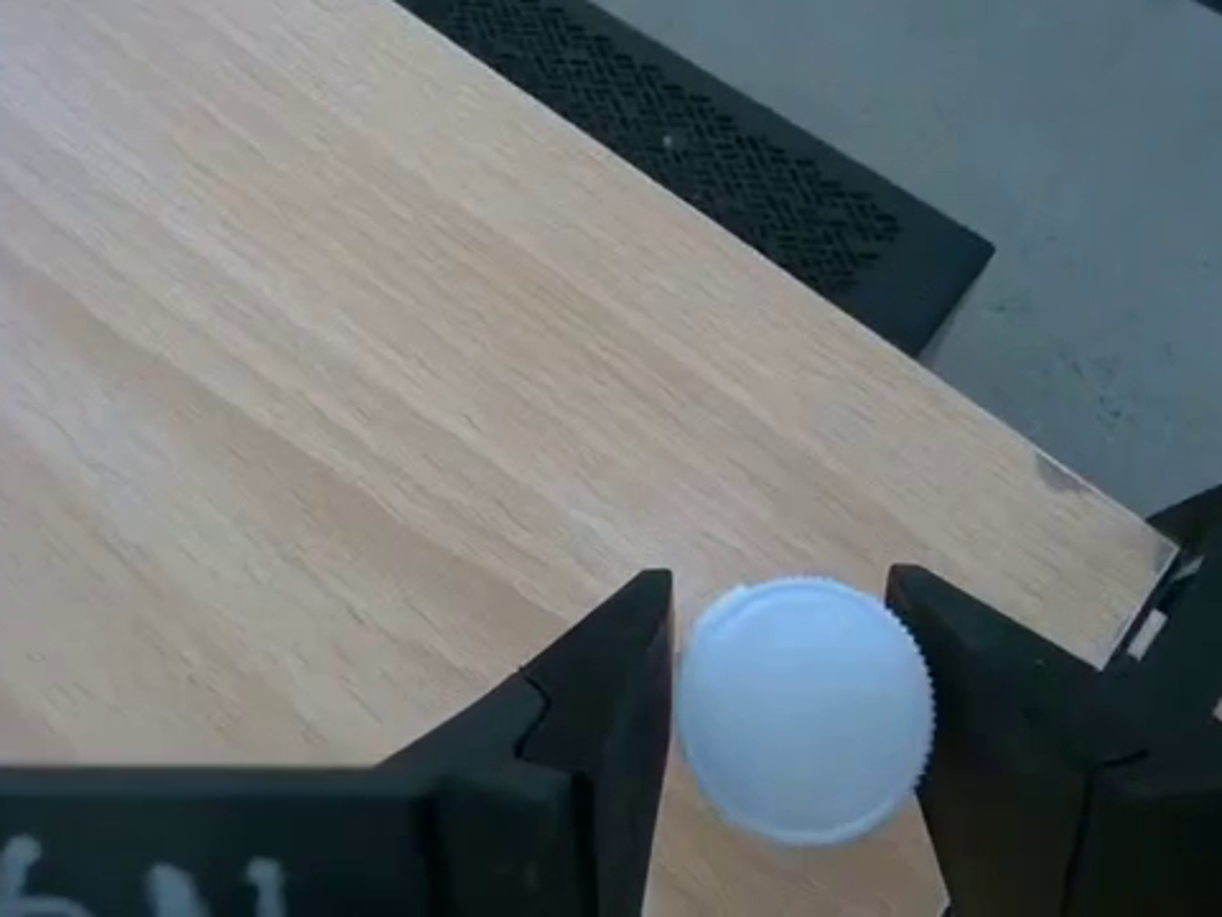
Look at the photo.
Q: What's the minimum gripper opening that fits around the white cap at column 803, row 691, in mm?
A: 26mm.
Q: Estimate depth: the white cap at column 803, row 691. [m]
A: 0.081m.
